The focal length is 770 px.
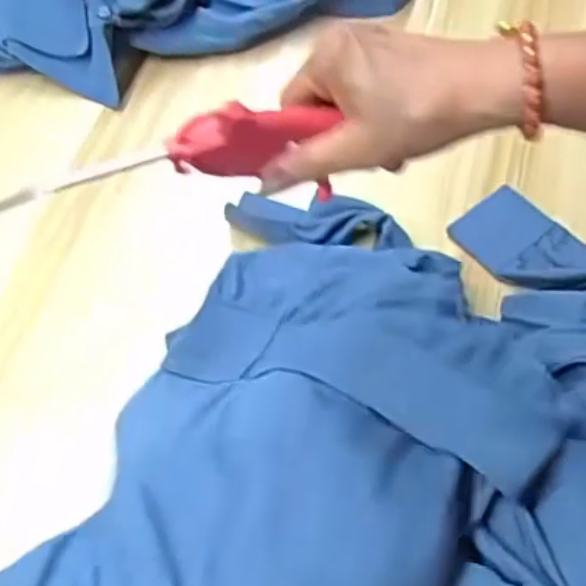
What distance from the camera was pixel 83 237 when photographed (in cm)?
68.4

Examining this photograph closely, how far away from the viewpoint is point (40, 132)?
0.709 meters

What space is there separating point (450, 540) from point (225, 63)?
1.645 feet

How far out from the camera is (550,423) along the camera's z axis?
1.603 ft

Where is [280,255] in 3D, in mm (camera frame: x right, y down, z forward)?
(-9, -29, 594)

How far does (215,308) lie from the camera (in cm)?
58.1

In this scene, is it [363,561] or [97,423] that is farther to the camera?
[97,423]

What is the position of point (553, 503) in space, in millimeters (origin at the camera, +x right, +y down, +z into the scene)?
(172, 139, 505)

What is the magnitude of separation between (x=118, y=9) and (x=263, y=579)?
52.2cm

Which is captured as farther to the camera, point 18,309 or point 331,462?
point 18,309

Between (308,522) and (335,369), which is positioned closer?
(308,522)

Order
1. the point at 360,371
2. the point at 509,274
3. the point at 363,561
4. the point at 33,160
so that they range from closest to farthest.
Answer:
the point at 363,561
the point at 360,371
the point at 509,274
the point at 33,160

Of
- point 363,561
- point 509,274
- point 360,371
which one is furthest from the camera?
point 509,274

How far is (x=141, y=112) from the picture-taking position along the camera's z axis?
0.734 m

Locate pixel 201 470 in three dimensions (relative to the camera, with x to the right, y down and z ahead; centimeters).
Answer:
(-5.2, 10.2, 45.1)

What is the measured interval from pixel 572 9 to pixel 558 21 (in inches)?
0.98

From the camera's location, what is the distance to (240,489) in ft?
1.460

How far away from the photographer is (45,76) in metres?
0.743

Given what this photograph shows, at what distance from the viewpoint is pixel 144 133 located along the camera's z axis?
72.7 centimetres

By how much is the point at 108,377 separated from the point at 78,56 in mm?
301

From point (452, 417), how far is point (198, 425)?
0.160m

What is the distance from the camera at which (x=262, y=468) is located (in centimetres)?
45.3

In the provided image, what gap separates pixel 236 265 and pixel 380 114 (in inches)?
9.61
